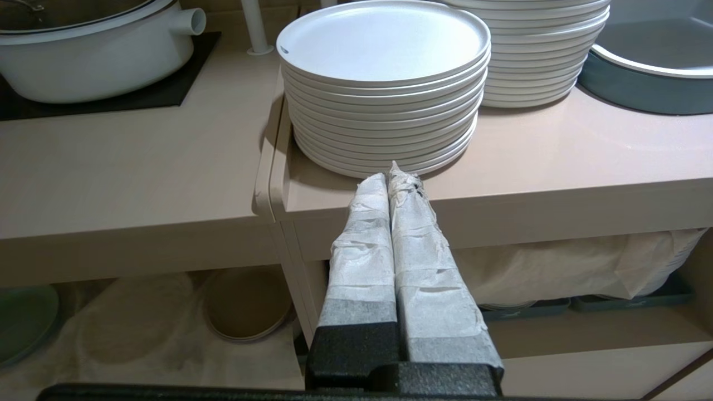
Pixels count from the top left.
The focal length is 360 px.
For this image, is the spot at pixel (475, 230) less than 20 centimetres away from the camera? nope
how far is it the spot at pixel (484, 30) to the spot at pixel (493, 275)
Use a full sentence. Going straight from the spot at pixel (484, 30) to the spot at pixel (493, 275) covers 40.4 centimetres.
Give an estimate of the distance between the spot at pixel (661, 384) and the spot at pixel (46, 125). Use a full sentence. The estimated distance from the spot at pixel (46, 125) to the spot at pixel (661, 384) is 132.2 centimetres.
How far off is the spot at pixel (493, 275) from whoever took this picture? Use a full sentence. The spot at pixel (493, 275) is at a depth of 60.7 centimetres.
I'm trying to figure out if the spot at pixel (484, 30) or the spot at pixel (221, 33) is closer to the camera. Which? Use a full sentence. Out of the spot at pixel (484, 30) and the spot at pixel (221, 33), closest to the camera is the spot at pixel (484, 30).
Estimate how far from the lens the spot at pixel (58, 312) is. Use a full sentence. The distance from the camera to the spot at pixel (58, 312) is 74.0 centimetres.
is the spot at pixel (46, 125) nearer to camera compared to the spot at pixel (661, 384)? yep
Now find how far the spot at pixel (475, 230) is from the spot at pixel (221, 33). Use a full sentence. The Euclidean distance from the spot at pixel (221, 33) to the spot at pixel (475, 230) measures 66.5 centimetres.
